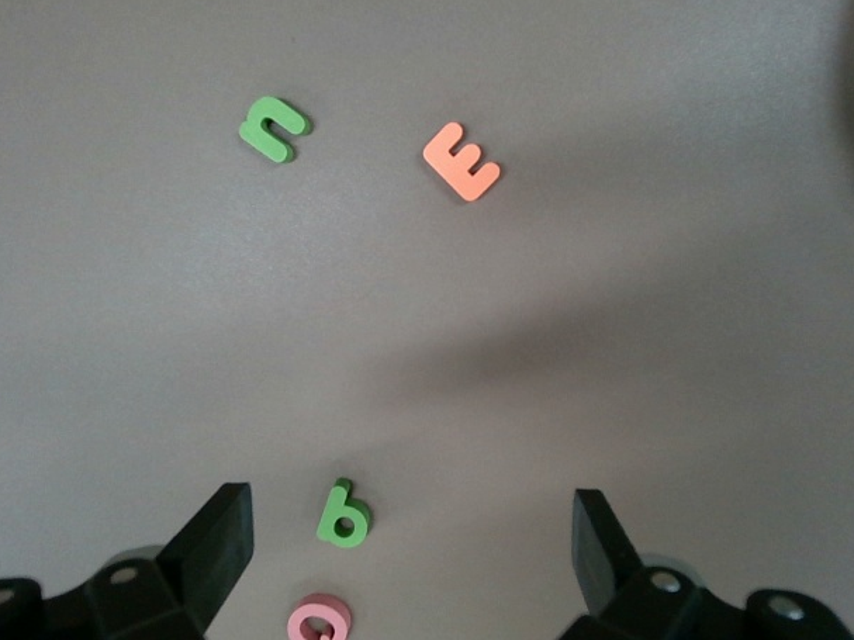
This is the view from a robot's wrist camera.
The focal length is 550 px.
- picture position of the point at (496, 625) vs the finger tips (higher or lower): lower
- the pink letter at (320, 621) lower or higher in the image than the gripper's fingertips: lower
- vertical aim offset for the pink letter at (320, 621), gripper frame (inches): down by 4.7
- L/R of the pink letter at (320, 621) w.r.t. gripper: left
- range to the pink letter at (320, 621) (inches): 11.6
